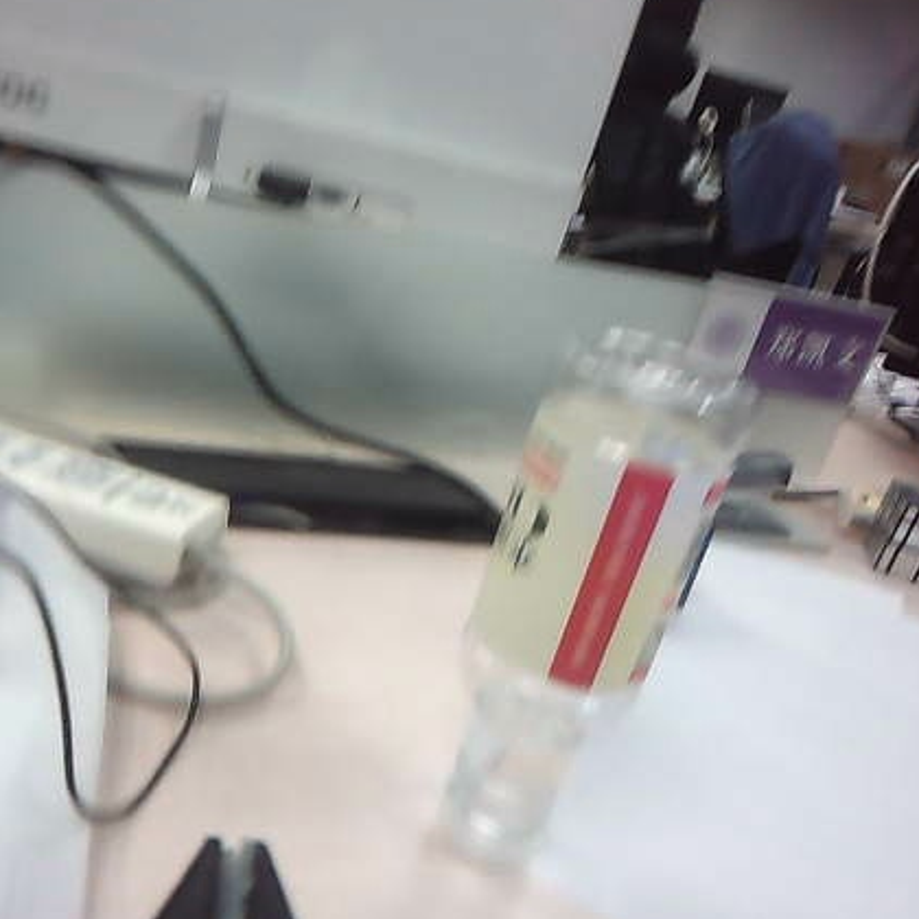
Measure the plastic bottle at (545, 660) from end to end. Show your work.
Physical size ≈ 19.7 cm
Opposite edges: (470, 849), (672, 345)
Size in pixels = √((672 − 470)² + (849 − 345)²) = 543 px
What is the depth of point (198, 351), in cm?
67.7
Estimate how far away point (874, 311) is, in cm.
80.0
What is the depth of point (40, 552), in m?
0.415
